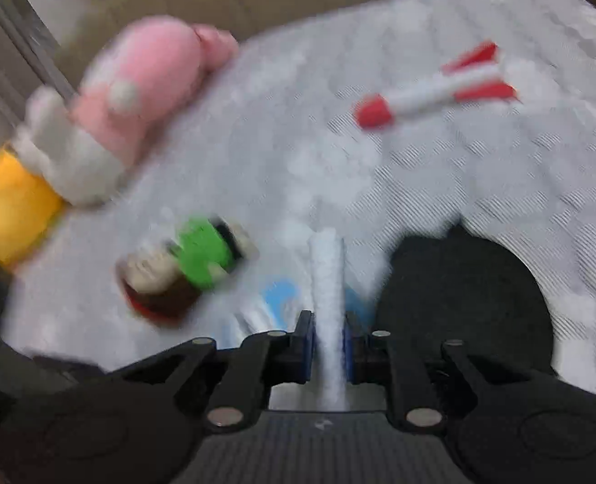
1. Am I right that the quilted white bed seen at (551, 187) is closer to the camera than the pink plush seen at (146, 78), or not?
yep
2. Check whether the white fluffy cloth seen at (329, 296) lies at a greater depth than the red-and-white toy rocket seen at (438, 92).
nope
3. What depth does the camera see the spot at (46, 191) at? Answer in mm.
Its depth is about 551 millimeters.
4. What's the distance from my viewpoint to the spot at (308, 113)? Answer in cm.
About 41.7 centimeters from the camera.
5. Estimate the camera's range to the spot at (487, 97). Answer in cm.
Approximately 29.1 centimeters.
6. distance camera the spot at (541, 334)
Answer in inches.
I'd estimate 5.6 inches.
